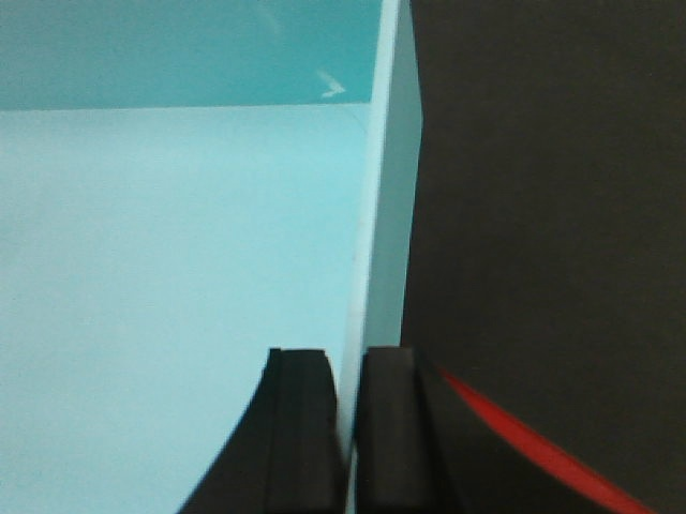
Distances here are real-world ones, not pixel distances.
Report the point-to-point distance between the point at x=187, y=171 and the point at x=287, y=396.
6.9 inches
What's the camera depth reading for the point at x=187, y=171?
9.7 inches
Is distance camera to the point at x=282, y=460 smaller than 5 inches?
Yep
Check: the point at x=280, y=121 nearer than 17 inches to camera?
Yep
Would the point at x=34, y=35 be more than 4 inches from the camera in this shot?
Yep
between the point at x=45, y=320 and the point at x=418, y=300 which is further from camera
The point at x=418, y=300
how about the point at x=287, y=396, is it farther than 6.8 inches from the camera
Nope
